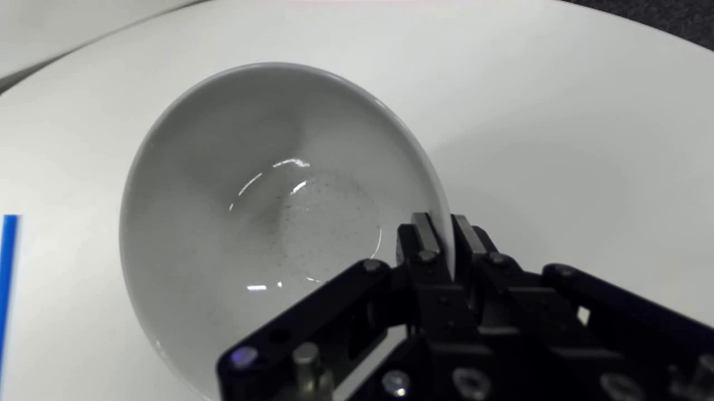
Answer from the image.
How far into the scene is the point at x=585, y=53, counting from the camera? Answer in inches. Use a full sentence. The point at x=585, y=53 lies at roughly 12.0 in from the camera.
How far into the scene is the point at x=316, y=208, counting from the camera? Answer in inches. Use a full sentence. The point at x=316, y=208 lies at roughly 8.8 in from the camera.
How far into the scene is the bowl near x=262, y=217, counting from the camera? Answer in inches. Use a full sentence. The bowl near x=262, y=217 lies at roughly 8.8 in from the camera.
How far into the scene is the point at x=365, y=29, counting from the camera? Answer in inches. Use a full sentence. The point at x=365, y=29 lies at roughly 12.7 in from the camera.
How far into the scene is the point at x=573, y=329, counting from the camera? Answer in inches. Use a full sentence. The point at x=573, y=329 lies at roughly 3.4 in from the camera.
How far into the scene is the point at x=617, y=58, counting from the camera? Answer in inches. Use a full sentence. The point at x=617, y=58 lies at roughly 11.9 in from the camera.
